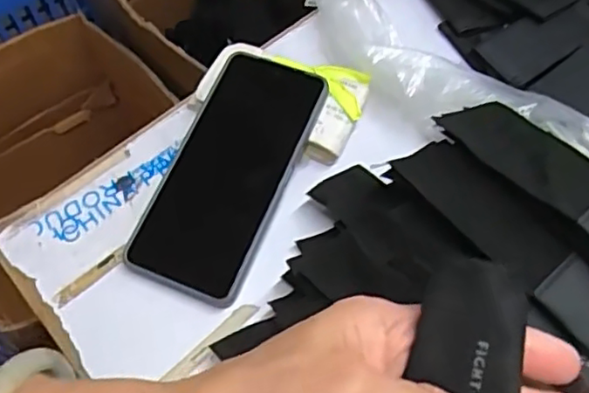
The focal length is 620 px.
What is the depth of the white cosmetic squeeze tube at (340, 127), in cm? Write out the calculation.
Edge pixels: (356, 80), (318, 162)
Physical size parallel to the image plane ≈ 6.5 cm
Size in the image = sqrt((356 - 318)^2 + (162 - 80)^2) = 90 px
Depth = focal length * physical size / size in the image = 620 * 6.5 / 90 = 44.8 cm
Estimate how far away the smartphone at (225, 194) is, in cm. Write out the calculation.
Edge pixels: (277, 62), (174, 288)
Physical size parallel to the image plane ≈ 16.8 cm
Size in the image = sqrt((277 - 174)^2 + (288 - 62)^2) = 248 px
Depth = focal length * physical size / size in the image = 620 * 16.8 / 248 = 42.0 cm
